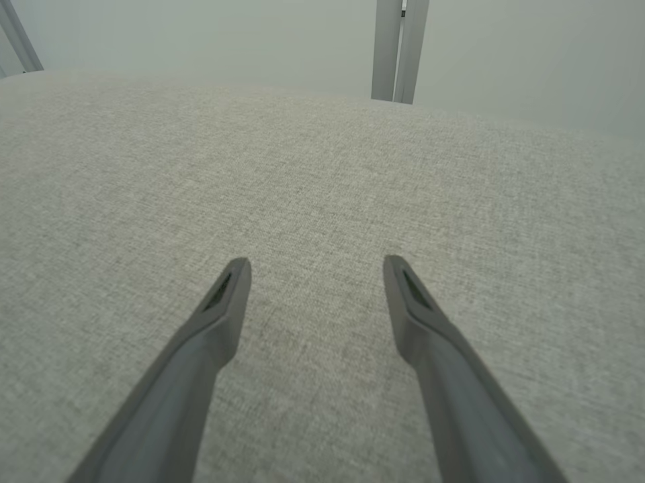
From the camera, how far is the spot at (19, 281)? In cm, please. Digits only.
12.8

Checking: how far is the spot at (468, 145) from the spot at (109, 353)? In cm, please. Digits only.
21.0

Would you say the spot at (612, 382) lies more than 20 centimetres from where the camera is?
no

Measure how far the spot at (279, 25) and the spot at (580, 194) are from each other. In cm, please. Digits only.
58.6

Less than 40 centimetres from the camera: is that where the spot at (279, 25) is?
no

Is the distance from the camera to the spot at (468, 145) greater than the distance to the spot at (376, 59)?
no

How far are the spot at (612, 382) and the spot at (19, 281) from each other? In cm, please. Digits only.
21.3

More than 30 centimetres between the camera and the spot at (580, 194)?
no

